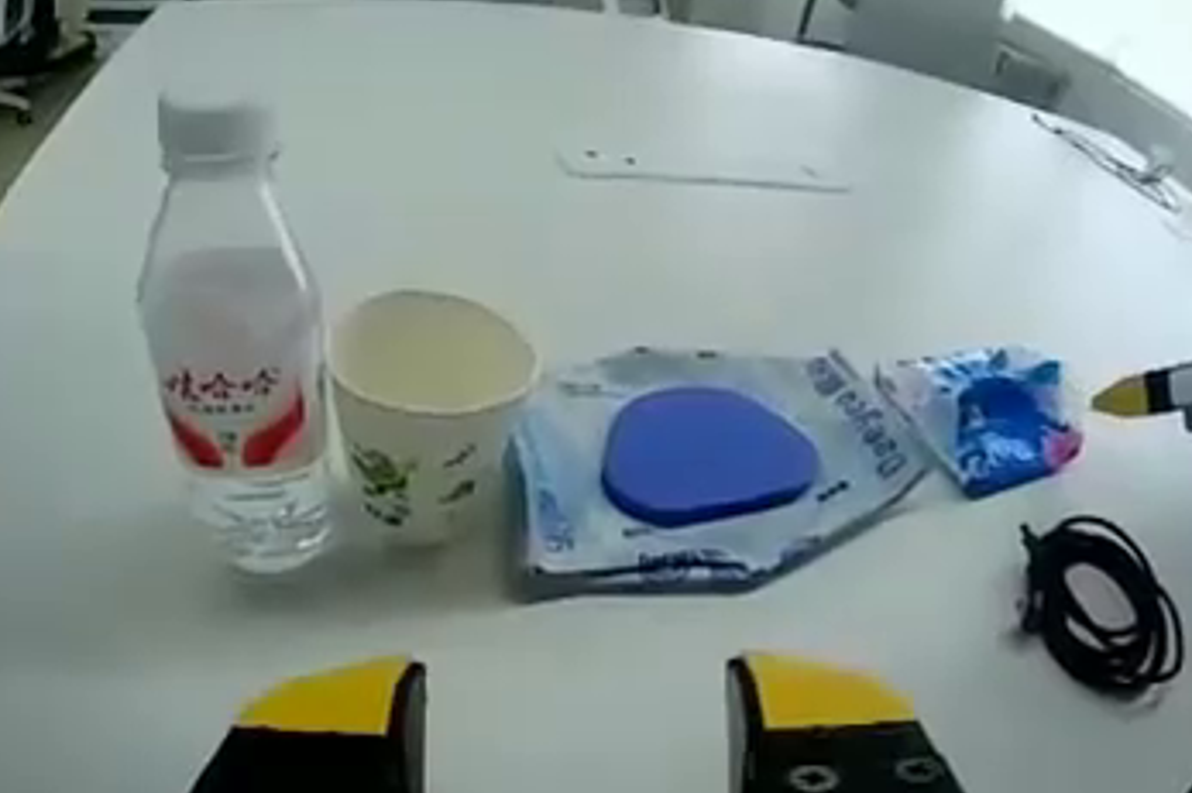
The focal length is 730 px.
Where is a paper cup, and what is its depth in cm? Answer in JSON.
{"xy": [431, 369], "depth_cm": 25.4}
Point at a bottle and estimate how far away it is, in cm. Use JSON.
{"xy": [225, 293], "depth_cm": 17.6}
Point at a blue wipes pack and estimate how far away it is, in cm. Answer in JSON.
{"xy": [681, 472], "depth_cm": 31.6}
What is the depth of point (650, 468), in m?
0.31
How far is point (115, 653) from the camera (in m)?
0.20
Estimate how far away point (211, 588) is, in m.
0.24
